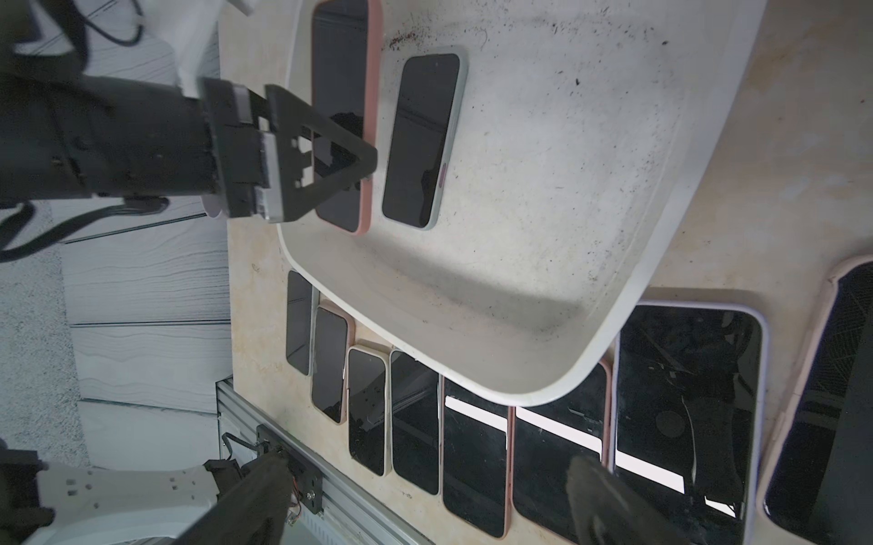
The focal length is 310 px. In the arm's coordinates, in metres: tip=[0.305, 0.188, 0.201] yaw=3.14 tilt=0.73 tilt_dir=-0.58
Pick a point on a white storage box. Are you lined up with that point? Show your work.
White storage box: at (543, 391)
Spot straight below the gripper: (569, 341)
Gap right in the picture ≈ 0.000 m
Gap up in the picture ≈ -0.016 m
Picture right, in the arm's axes = (cos(yaw), sin(yaw)) = (cos(3.14), sin(3.14)) = (-1.000, 0.002)
Picture up, in the arm's axes = (-sin(yaw), cos(yaw)) = (-0.002, -1.000)
Move = gap right · picture right + gap up · picture up = 0.000 · (-1.000, 0.002) + (-0.016) · (-0.002, -1.000) = (0.000, 0.016) m
Goal = tip + move = (0.305, 0.188) + (0.000, 0.016) = (0.305, 0.204) m
Length of the move = √(0.000² + 0.016²) = 0.016 m
Lined up (within 0.02 m)? 0.016 < 0.02, so yes
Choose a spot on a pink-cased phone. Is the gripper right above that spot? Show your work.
Pink-cased phone: at (340, 70)
Spot straight below the gripper: (569, 341)
Gap right in the picture ≈ -0.137 m
Gap up in the picture ≈ 0.182 m
Picture right, in the arm's axes = (cos(yaw), sin(yaw)) = (cos(3.14), sin(3.14)) = (-1.000, 0.002)
Picture up, in the arm's axes = (-sin(yaw), cos(yaw)) = (-0.002, -1.000)
Move = gap right · picture right + gap up · picture up = -0.137 · (-1.000, 0.002) + 0.182 · (-0.002, -1.000) = (0.137, -0.182) m
Goal = tip + move = (0.305, 0.188) + (0.137, -0.182) = (0.442, 0.006) m
Length of the move = √(0.137² + (-0.182)²) = 0.228 m
Lined up (within 0.02 m)? 0.228 ≥ 0.02, so no
